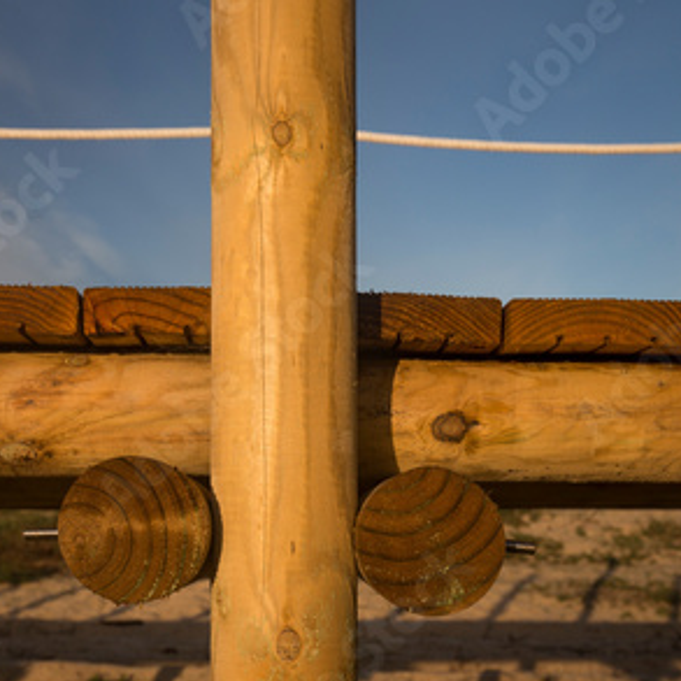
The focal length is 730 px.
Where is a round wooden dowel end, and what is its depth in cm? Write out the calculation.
Pixel: (135, 528)
Edge pixels: (59, 528), (210, 531)
Size in the image = √((210 - 59)² + (531 - 528)²) = 151 px
Actual size ≈ 8.8 cm
Distance = focal length × actual size / size in the image = 730 × 8.8 / 151 = 42.5 cm
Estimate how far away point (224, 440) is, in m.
0.428
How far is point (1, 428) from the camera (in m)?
0.549
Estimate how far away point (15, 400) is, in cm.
54.9
